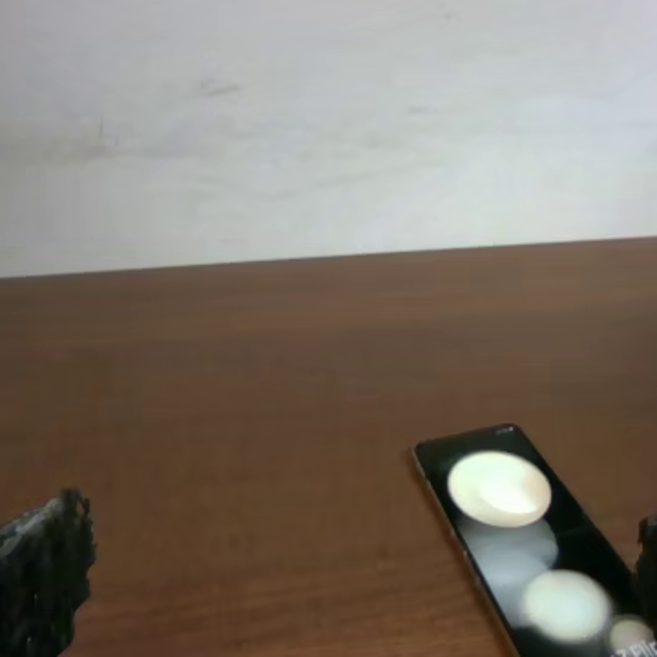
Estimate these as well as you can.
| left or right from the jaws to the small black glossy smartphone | right |
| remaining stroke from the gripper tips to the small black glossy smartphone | 13 centimeters |
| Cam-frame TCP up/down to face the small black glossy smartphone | down |
